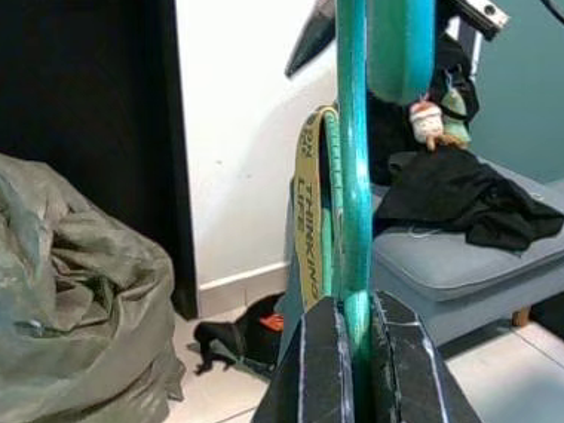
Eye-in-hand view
Using depth, how far is the surface at (17, 186) from the surface at (189, 362)? Give it in metres. -> Approximately 0.5 m.
Let me know the depth of the surface at (511, 300). Give it in metres. -> Somewhere near 1.3 m.
Which one is less deep in the scene, the surface at (379, 413) or the surface at (189, 362)? -> I'd say the surface at (379, 413).
